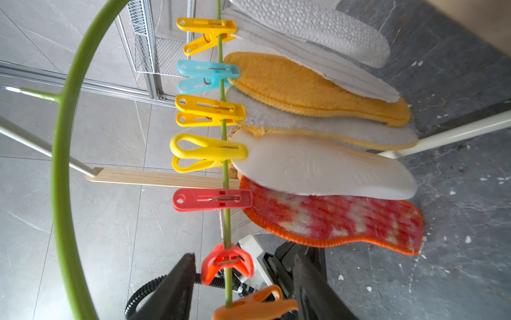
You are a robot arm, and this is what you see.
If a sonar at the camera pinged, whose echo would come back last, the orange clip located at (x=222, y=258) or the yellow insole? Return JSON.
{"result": "the yellow insole"}
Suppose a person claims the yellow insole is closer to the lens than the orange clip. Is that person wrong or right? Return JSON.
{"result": "wrong"}
